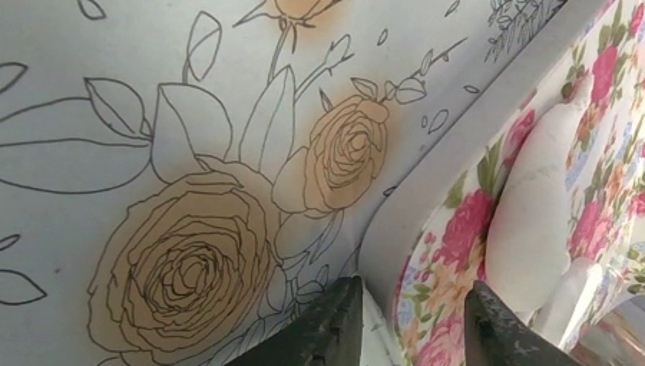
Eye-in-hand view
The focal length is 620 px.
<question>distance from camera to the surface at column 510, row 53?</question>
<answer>Around 17.0 cm</answer>
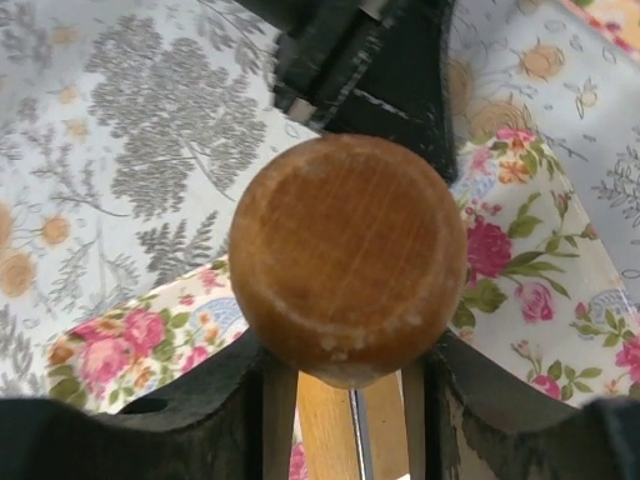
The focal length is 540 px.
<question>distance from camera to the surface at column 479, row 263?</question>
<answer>Around 25.4 cm</answer>
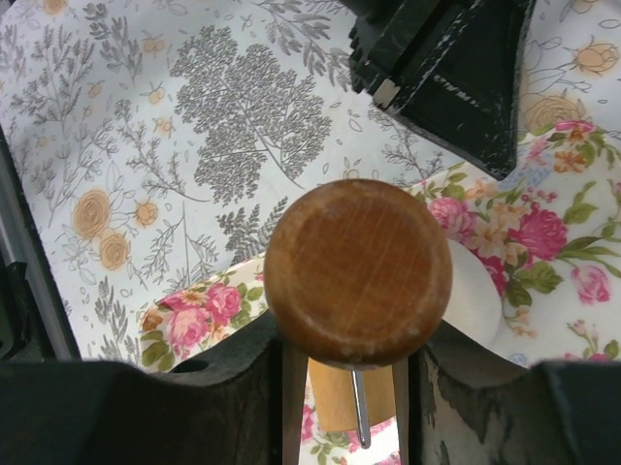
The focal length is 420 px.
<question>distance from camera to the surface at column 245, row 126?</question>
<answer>Around 29.7 cm</answer>
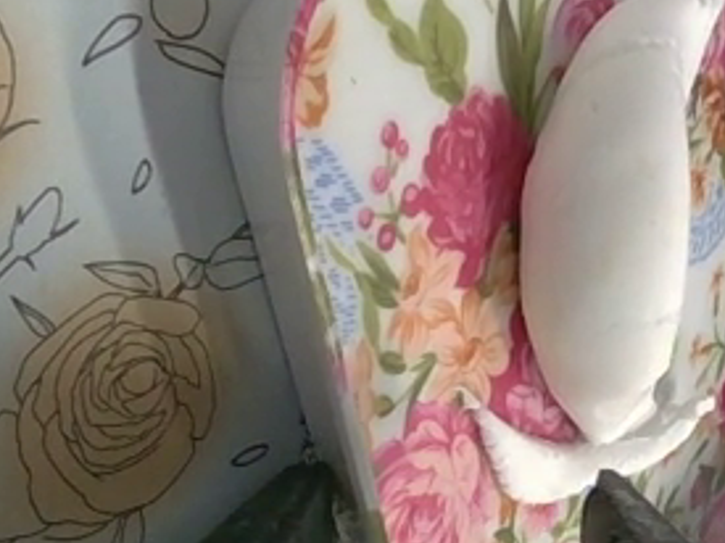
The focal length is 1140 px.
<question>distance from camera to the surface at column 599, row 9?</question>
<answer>Around 18.1 cm</answer>
